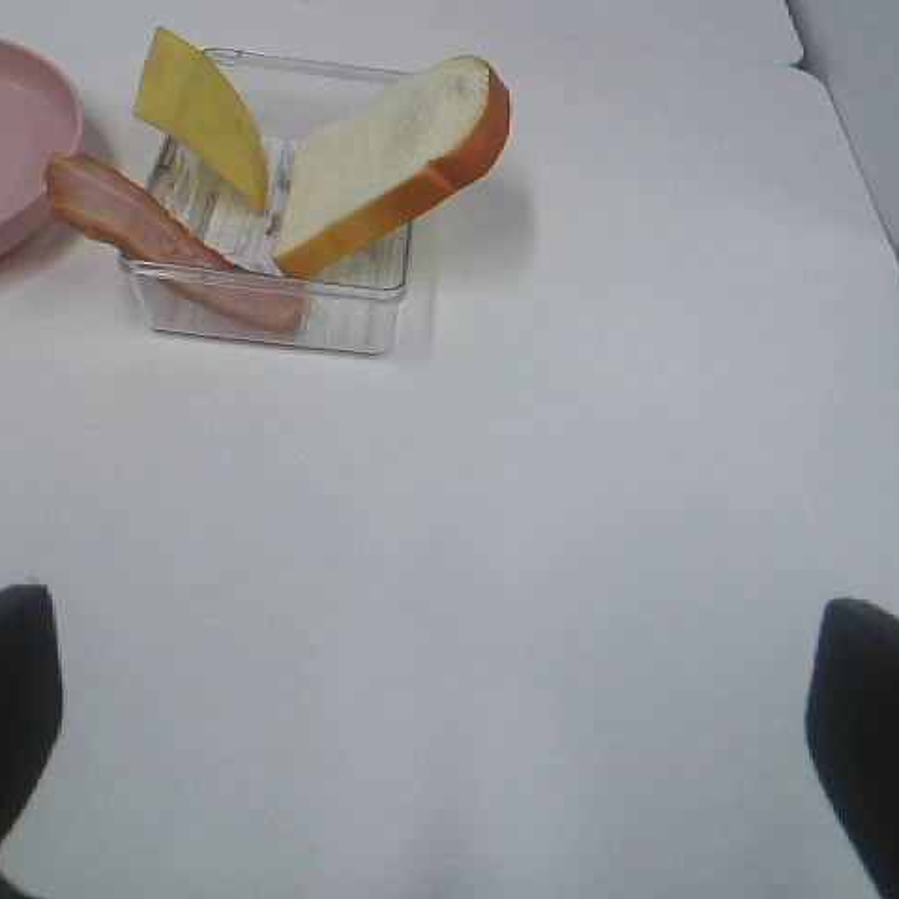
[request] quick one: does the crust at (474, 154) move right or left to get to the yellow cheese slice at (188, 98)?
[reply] Left.
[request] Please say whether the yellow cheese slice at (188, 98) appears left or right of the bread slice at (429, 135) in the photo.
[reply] Left.
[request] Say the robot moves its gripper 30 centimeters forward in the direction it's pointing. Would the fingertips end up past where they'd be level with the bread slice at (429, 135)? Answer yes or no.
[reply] No.
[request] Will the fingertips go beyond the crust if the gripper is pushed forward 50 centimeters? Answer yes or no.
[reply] Yes.
